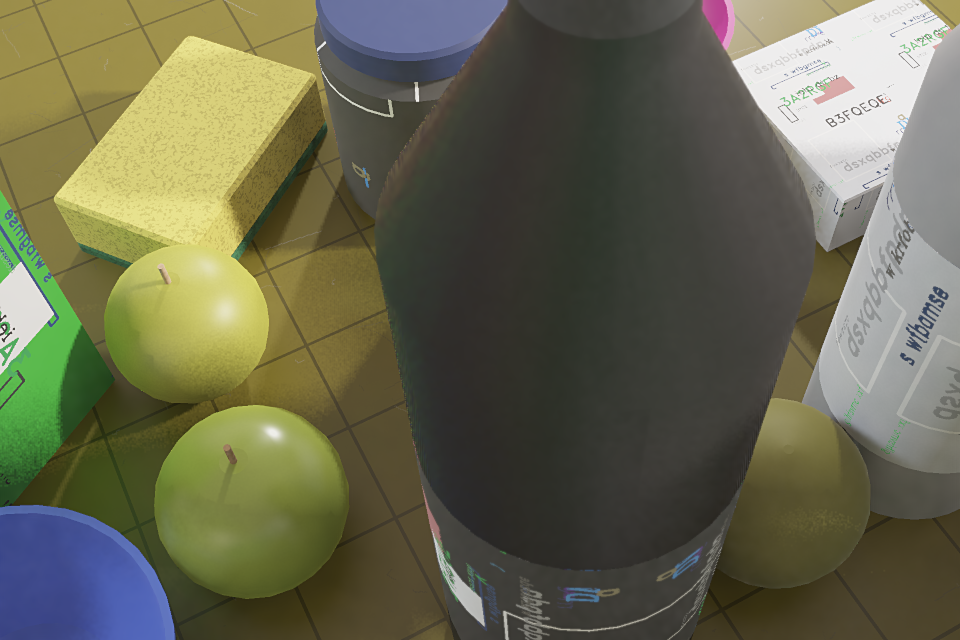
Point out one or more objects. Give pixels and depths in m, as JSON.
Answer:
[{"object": "ball", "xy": [797, 501], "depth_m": 0.382}]

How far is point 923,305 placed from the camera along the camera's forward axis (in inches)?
13.55

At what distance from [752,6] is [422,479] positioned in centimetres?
39.1

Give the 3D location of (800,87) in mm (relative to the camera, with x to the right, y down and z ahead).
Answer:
(142, -103, 519)

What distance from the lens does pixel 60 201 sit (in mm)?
500

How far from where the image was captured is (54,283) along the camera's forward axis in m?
0.432

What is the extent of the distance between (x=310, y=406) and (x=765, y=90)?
0.243 meters

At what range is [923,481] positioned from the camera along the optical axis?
0.416m

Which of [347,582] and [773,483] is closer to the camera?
[773,483]

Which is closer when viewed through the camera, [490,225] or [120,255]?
[490,225]

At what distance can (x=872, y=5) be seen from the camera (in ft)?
1.787

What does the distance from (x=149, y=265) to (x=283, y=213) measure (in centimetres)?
9.7

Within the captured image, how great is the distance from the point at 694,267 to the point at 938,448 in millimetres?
234

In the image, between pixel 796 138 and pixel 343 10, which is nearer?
pixel 343 10

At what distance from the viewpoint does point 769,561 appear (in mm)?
389

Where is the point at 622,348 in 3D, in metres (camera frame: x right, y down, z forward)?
(0.025, 0.005, 0.204)

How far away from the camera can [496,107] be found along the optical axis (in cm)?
19.3

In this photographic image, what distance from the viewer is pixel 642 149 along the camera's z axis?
18.7 cm
